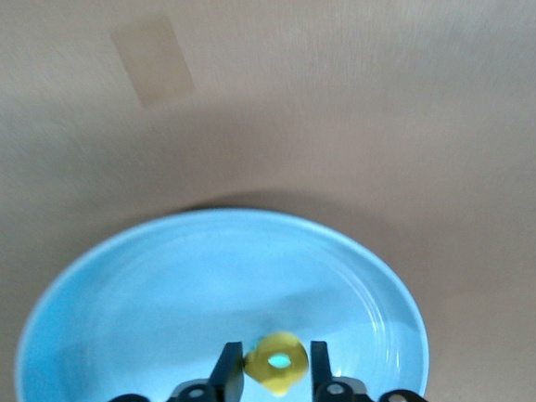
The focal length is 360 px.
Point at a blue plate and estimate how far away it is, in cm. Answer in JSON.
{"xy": [141, 315], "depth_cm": 17.6}
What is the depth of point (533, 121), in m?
0.172
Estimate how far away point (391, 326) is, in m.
0.188
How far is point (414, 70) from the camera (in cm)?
15.7
